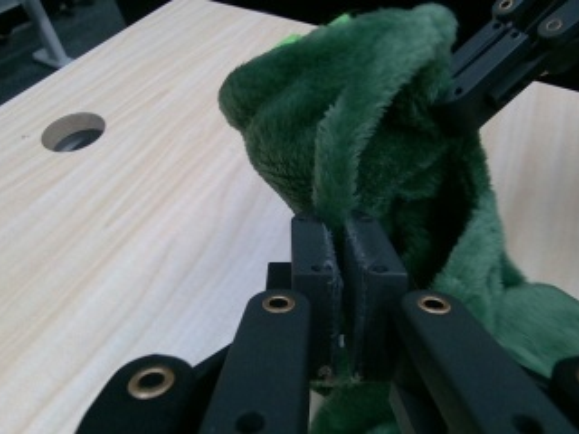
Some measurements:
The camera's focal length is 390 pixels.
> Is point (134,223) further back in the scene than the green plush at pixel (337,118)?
Yes
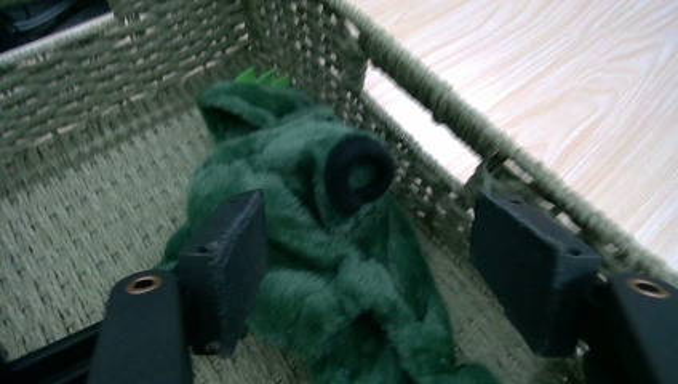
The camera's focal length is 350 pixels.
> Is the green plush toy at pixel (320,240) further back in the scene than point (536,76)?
No
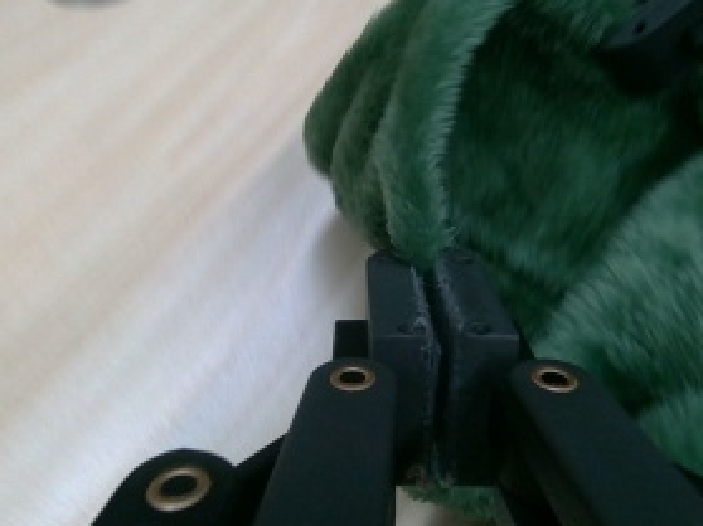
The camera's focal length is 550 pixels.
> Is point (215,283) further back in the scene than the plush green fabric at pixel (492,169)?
Yes
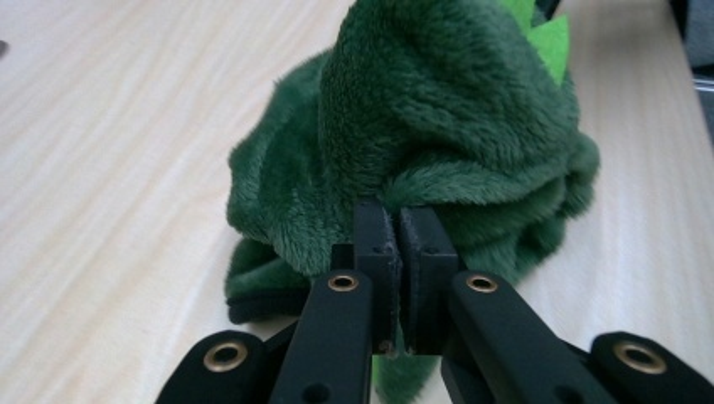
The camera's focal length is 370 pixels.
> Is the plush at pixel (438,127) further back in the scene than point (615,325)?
No
